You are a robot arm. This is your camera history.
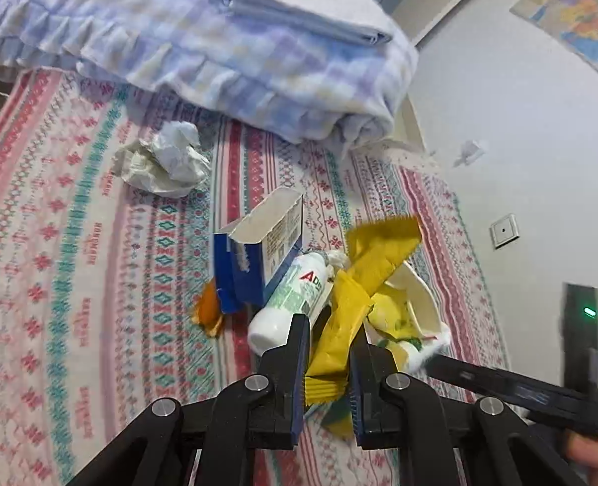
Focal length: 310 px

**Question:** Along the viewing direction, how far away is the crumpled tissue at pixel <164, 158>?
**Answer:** 25 cm.

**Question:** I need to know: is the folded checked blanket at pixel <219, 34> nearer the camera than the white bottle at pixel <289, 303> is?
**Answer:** No.

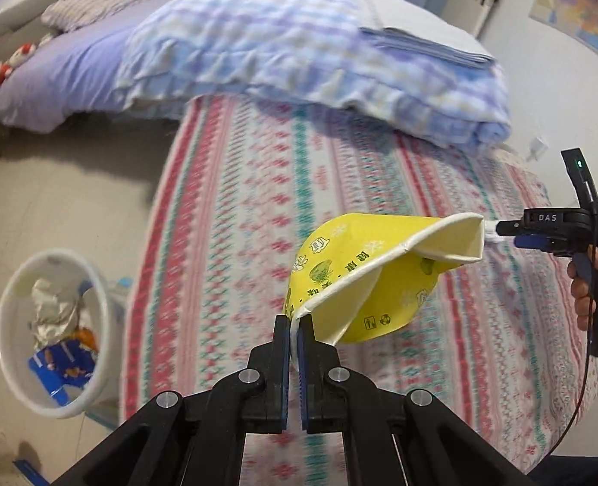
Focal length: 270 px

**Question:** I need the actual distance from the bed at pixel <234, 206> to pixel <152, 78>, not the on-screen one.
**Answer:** 31 cm.

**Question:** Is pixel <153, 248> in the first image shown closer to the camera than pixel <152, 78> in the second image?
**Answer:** Yes.

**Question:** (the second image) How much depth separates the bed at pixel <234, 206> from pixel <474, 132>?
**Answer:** 6 cm.

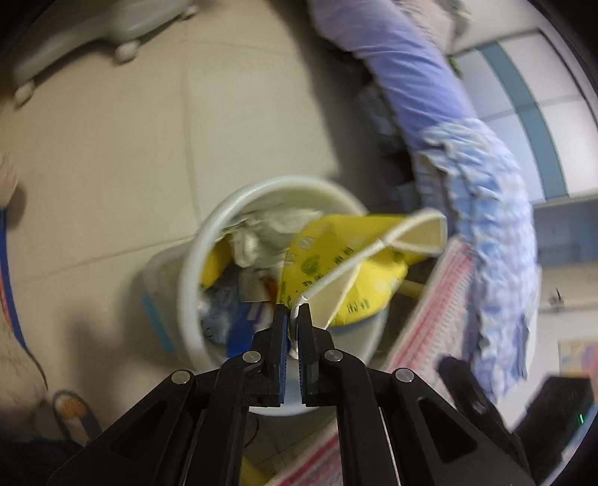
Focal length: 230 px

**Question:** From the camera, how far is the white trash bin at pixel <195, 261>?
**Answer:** 12 cm.

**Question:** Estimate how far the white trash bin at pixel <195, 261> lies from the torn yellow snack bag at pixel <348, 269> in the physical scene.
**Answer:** 8 cm.

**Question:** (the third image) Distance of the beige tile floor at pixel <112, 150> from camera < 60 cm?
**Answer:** Yes.

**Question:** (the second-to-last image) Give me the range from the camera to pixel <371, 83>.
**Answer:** 30 cm.

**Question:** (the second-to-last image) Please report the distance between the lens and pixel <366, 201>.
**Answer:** 30 cm.

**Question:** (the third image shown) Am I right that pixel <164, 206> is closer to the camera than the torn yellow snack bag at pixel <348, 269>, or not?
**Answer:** No.

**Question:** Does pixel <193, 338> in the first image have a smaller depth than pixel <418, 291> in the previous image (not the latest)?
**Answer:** No.

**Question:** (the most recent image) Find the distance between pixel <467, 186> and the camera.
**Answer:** 34 cm.

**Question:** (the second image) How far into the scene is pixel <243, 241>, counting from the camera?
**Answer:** 25 cm.

